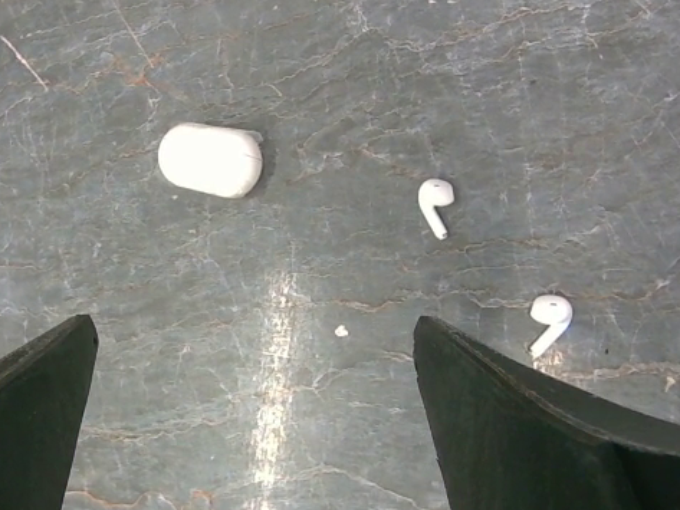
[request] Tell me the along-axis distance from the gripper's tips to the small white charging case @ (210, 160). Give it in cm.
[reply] Approximately 17.4 cm.
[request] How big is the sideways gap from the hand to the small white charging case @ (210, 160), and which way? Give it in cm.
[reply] Left 2.6 cm.
